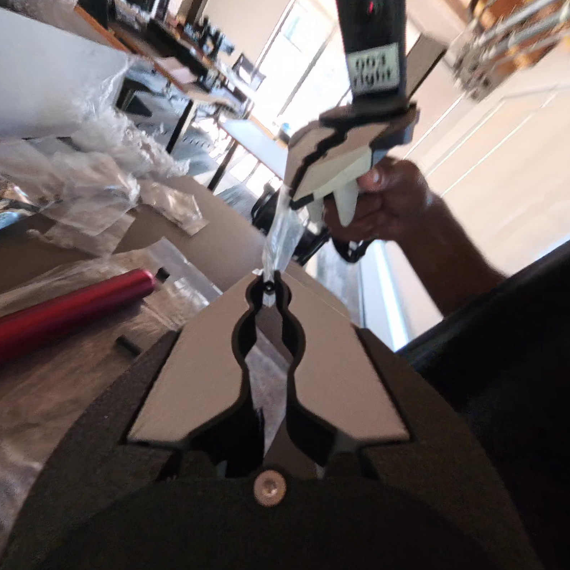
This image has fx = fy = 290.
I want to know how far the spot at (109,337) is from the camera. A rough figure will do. Maybe 0.17 meters.
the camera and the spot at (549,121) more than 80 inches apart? yep
